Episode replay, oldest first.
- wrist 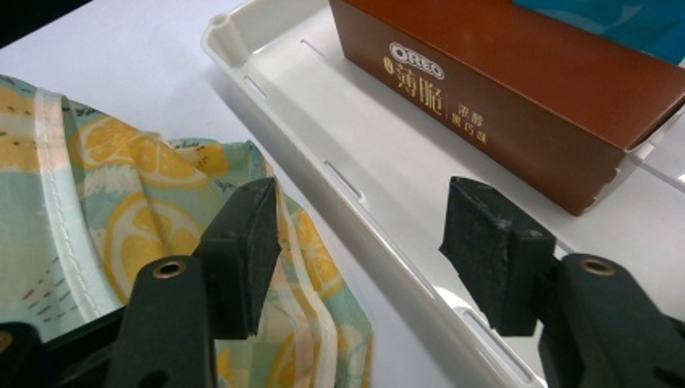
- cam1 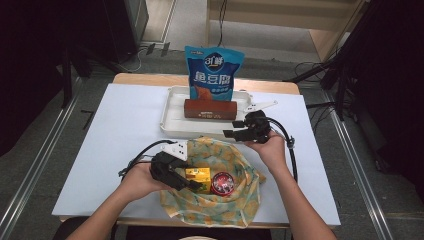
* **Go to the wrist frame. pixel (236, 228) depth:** 7.3 cm
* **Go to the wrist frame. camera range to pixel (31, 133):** 10.9 cm
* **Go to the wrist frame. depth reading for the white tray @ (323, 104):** 24.5 cm
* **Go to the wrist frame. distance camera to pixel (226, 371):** 10.8 cm
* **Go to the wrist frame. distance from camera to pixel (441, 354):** 15.4 cm
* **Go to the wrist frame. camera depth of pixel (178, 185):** 12.5 cm
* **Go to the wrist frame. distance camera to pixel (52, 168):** 10.3 cm
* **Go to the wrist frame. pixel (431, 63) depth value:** 18.2 cm
